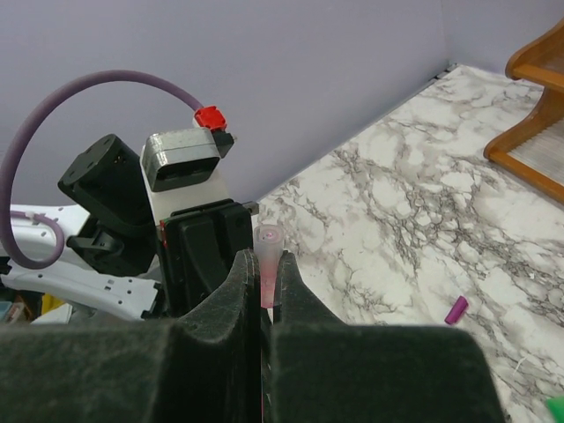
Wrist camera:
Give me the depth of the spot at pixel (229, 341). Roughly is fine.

6 cm.

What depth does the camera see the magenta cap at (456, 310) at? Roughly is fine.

46 cm.

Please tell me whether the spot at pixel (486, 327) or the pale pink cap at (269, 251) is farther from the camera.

The spot at pixel (486, 327).

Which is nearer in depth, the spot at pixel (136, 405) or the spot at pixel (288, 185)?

The spot at pixel (136, 405).

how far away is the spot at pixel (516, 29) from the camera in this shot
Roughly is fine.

64 cm.

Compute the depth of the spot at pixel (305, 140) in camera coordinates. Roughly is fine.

81 cm.

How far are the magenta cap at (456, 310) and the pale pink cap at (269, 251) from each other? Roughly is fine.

42 cm.

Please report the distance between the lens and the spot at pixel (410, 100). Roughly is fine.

79 cm.

